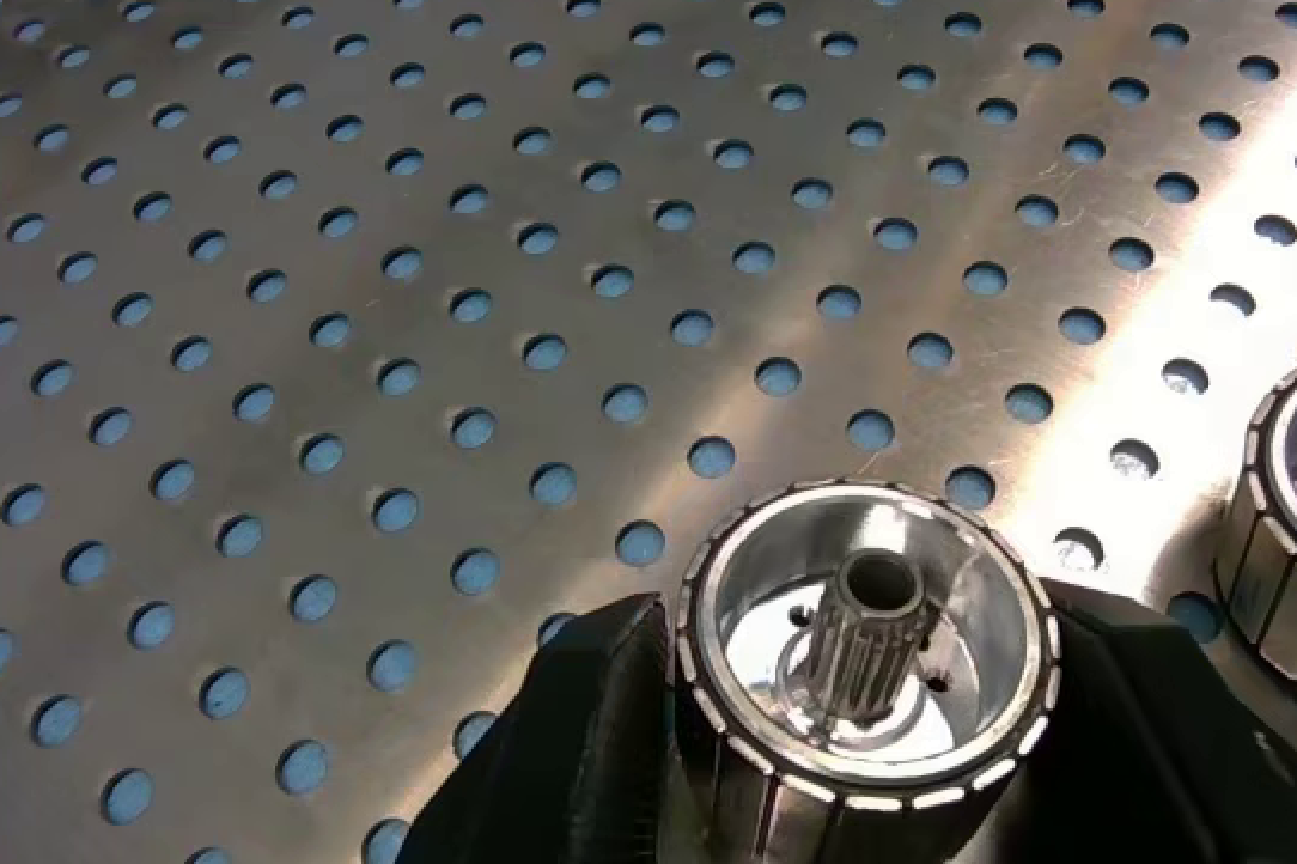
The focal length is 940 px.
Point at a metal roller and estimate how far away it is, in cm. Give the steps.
Position in the image: (865, 668)
Edge pixels: (678, 688), (1056, 688)
Size in the image = 1056 - 678 = 378 px
Actual size ≈ 3.6 cm
Distance = focal length * actual size / size in the image = 940 * 3.6 / 378 = 9.0 cm
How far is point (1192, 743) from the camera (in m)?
0.072
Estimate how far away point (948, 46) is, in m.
0.164
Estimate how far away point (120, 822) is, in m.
0.107
